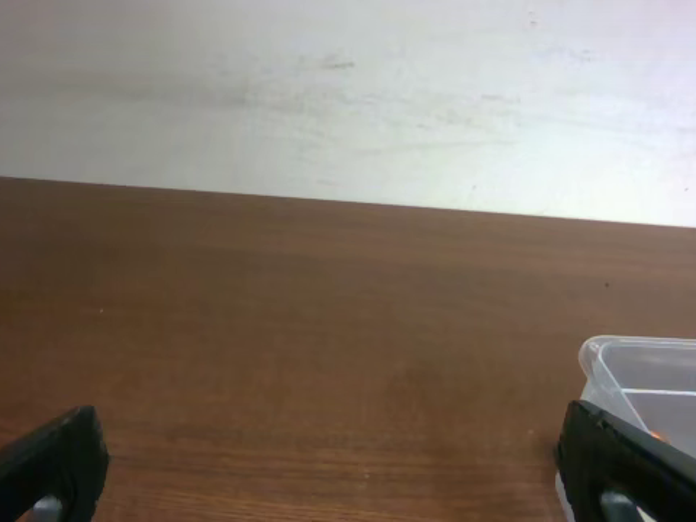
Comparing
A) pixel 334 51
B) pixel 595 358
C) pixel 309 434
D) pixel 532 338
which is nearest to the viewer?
pixel 595 358

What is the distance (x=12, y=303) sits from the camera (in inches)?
15.64

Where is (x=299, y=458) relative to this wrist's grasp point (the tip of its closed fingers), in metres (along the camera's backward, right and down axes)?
(-0.190, -0.026, 0.087)

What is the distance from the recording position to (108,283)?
433 millimetres

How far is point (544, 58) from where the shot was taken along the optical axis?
21.21 inches

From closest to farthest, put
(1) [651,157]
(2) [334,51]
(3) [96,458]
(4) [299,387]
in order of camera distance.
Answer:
(3) [96,458]
(4) [299,387]
(2) [334,51]
(1) [651,157]

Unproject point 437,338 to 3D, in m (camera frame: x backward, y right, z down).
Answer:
(-0.395, 0.074, 0.065)

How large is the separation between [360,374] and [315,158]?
0.340 m

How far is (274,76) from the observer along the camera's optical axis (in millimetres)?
561

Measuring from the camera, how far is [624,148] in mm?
585

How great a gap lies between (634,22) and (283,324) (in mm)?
497

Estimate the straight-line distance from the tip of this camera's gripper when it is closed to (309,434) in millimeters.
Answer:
222

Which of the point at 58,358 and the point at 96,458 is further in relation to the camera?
the point at 58,358

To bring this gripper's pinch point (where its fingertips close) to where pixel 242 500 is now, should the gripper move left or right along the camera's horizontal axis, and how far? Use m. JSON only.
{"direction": "left", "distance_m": 0.055}

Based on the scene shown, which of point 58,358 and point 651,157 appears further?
point 651,157

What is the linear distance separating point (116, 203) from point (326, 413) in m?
0.426

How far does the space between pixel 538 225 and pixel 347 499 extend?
1.512 feet

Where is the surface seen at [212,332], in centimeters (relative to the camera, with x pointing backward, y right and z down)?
(-38.3, -11.1, 5.9)

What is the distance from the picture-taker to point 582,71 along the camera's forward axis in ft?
1.785

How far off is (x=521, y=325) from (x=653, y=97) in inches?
13.67

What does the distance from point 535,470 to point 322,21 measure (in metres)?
0.488

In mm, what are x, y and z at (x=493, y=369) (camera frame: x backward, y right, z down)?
(-368, 113, 84)

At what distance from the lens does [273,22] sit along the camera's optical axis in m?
0.532

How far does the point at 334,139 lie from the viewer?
1.957 feet

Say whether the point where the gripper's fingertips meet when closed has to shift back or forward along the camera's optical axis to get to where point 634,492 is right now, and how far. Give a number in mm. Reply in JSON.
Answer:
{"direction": "back", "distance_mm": 21}

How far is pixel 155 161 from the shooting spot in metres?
0.619

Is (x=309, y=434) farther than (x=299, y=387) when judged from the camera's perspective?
No
